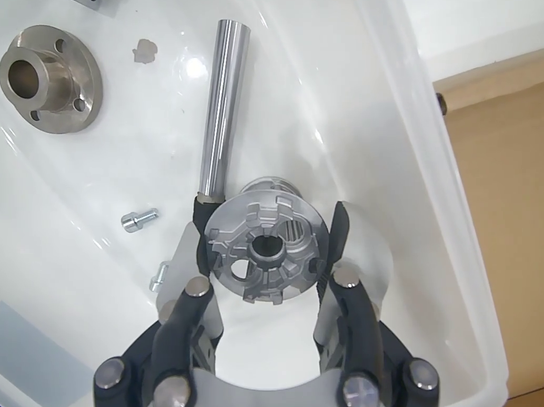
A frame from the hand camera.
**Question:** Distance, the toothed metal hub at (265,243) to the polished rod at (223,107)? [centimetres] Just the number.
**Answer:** 8

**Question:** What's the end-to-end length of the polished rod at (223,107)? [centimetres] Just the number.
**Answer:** 10

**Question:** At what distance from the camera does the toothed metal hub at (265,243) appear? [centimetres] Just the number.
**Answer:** 11

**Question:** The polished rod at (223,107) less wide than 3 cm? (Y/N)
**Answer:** Y

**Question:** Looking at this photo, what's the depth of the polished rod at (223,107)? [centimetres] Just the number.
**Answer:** 14

